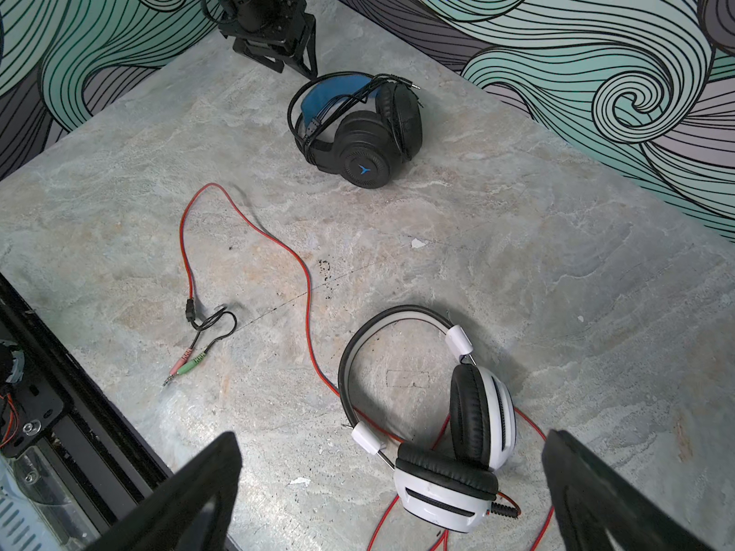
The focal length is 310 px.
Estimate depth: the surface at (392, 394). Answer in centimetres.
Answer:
39.3
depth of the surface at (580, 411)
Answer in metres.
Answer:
0.373
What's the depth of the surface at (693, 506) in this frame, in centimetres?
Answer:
33.4
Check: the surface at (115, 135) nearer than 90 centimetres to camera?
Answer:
yes
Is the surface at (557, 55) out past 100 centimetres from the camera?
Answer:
no
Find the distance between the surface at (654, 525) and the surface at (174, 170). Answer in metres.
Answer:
0.618
